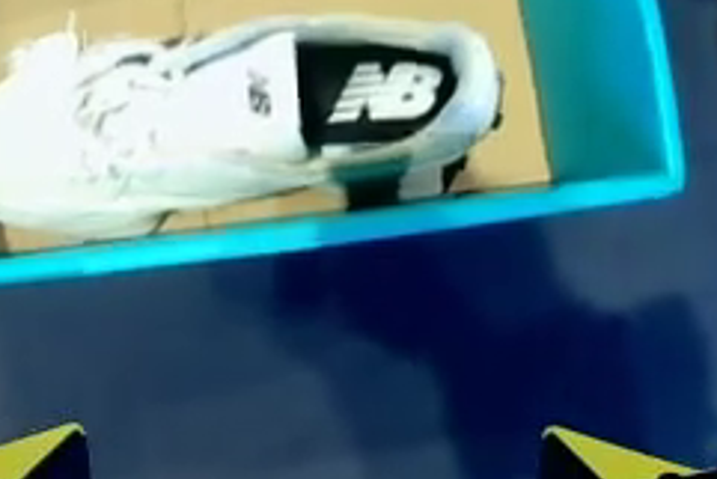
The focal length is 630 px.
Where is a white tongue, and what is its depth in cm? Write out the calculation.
Location: (236, 102)
Endpoints: (234, 53), (243, 153)
Span in the image = √((243 - 234)² + (153 - 53)²) = 100 px
Physical span ≈ 4.4 cm
Distance = focal length · physical span / span in the image = 630 · 4.4 / 100 = 27.7 cm
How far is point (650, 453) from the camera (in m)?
0.37
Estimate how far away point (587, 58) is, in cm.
29.4
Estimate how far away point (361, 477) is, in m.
0.37
